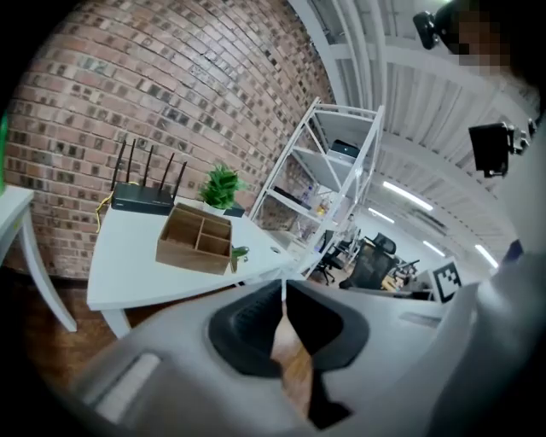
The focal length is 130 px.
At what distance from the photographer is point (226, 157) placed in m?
0.736

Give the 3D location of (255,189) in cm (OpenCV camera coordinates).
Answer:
(-17.7, -23.3, 105.1)

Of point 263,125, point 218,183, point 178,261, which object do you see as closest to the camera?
point 178,261

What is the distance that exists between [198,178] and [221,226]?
0.472 m

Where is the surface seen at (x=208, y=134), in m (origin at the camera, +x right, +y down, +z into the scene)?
(-0.374, -0.459, 0.586)

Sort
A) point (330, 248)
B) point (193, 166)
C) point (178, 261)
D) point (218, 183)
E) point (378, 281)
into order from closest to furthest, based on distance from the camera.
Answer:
point (178, 261) → point (218, 183) → point (193, 166) → point (378, 281) → point (330, 248)

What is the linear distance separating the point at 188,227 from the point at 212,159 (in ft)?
1.678

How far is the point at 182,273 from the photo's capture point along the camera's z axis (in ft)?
0.896

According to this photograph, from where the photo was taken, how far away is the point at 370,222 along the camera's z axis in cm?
401.1

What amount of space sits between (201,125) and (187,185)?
1.122 ft

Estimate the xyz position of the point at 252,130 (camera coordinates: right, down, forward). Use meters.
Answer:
(-0.163, -0.581, 0.748)

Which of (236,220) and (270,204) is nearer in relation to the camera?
(236,220)

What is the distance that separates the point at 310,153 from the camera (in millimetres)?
919

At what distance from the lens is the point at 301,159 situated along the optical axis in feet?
3.813

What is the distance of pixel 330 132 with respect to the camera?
3.724 feet

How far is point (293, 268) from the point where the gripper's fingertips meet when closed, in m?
0.776

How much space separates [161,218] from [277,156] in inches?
36.69

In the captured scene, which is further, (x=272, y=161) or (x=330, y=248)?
(x=330, y=248)

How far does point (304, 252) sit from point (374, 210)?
15.092 ft

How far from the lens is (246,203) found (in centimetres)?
105.7

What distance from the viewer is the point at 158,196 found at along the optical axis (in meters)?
0.421

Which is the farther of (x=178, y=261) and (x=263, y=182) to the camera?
(x=263, y=182)

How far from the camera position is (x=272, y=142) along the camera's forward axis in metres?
0.916

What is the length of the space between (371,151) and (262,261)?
1334 millimetres

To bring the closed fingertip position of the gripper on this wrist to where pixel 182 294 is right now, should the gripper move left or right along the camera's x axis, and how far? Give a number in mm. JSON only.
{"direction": "left", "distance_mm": 226}

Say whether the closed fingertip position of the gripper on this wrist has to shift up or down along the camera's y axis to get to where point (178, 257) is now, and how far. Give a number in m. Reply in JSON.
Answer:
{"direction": "down", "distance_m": 0.046}

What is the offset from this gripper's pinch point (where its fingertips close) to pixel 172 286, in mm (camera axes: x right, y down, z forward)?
(-245, 104, 116)
